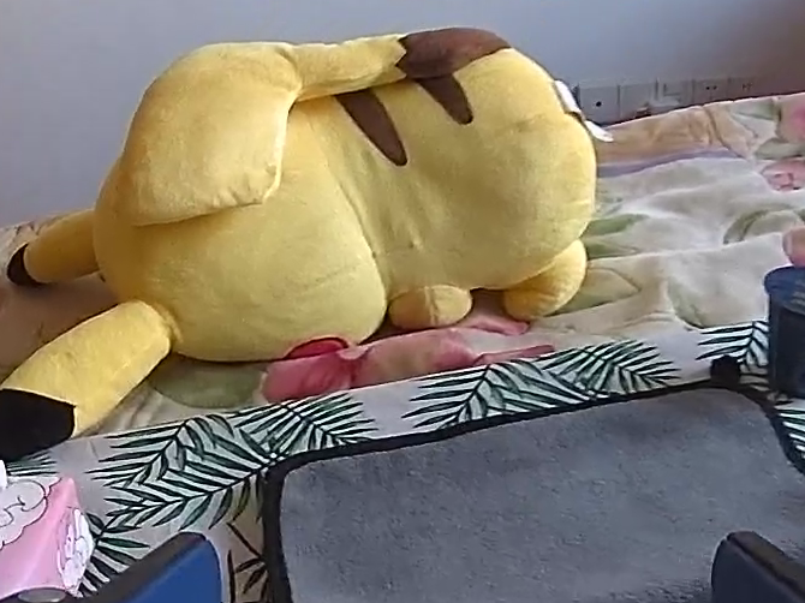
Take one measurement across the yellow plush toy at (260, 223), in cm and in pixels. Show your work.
Real size ~ 22.3 cm
Opposite edges: (212, 45), (293, 346)
Apparent size = sqrt((293 - 212)**2 + (346 - 45)**2) = 312 px
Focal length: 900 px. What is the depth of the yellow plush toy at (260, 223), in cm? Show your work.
Distance = focal length * real size / apparent size = 900 * 22.3 / 312 = 64.3 cm
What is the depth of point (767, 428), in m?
0.497
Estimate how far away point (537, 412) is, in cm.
52.8
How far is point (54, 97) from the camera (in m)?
1.473
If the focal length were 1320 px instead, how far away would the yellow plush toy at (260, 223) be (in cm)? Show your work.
Distance = focal length * real size / apparent size = 1320 * 22.3 / 312 = 94.3 cm
